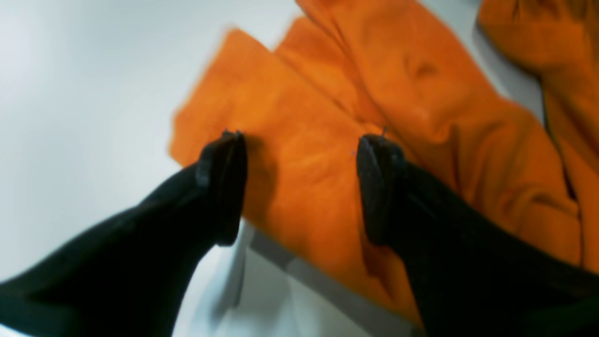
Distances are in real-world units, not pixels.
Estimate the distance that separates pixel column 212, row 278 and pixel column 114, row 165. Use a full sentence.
Going straight from pixel column 212, row 278 to pixel column 114, row 165 covers 8.2 centimetres.

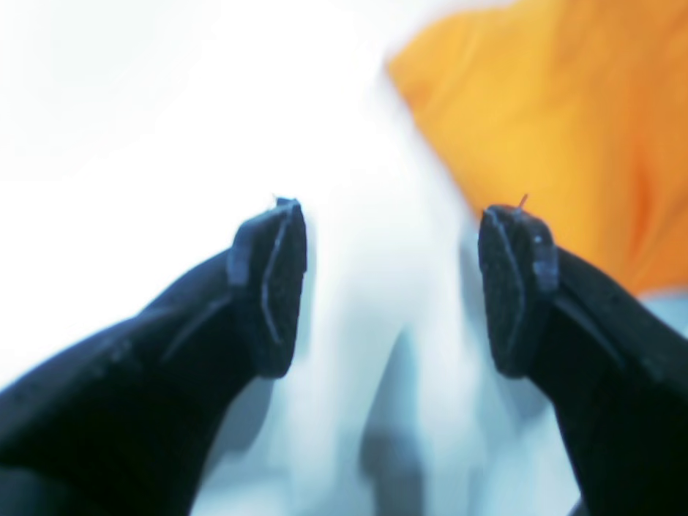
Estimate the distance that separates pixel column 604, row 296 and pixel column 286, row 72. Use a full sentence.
Going straight from pixel column 604, row 296 to pixel column 286, row 72 covers 12.9 centimetres.

